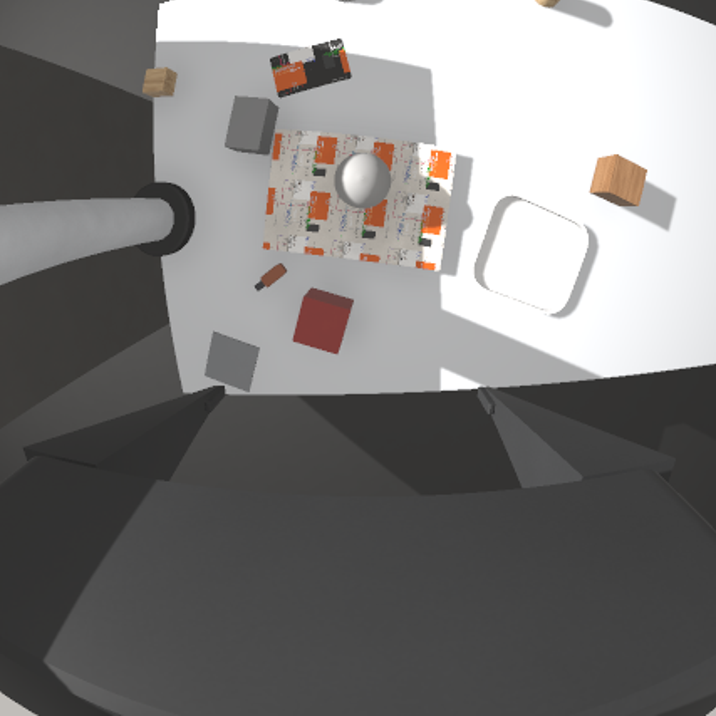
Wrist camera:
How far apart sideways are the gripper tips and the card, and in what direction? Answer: 2.4 in to the left
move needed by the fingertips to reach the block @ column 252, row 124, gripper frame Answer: 4.6 in to the left, then 7.0 in up, then 10.2 in forward
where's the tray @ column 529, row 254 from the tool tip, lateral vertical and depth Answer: 7.4 in to the right, then 1.6 in up, then 11.7 in forward
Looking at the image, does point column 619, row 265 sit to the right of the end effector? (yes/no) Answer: yes
